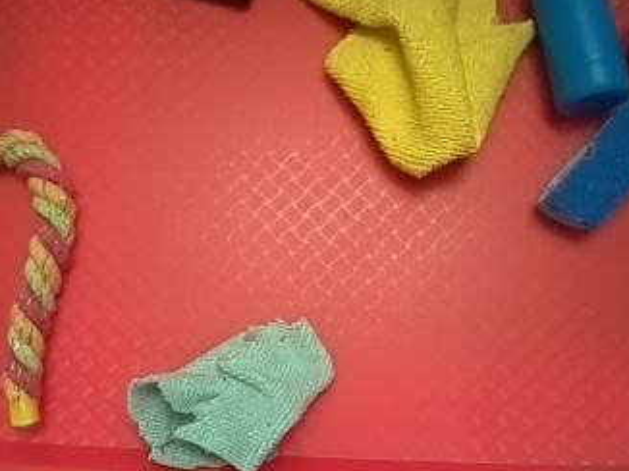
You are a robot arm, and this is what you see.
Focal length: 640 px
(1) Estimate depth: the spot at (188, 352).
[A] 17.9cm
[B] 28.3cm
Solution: [B]
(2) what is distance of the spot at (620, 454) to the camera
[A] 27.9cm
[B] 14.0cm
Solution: [A]
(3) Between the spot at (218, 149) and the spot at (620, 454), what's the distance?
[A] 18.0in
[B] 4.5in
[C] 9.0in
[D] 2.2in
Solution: [C]
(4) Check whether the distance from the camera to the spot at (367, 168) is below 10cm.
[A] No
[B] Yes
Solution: [A]
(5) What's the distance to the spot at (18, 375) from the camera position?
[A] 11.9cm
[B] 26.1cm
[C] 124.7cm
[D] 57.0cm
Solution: [B]
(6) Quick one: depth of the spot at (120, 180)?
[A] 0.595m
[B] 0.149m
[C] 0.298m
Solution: [C]
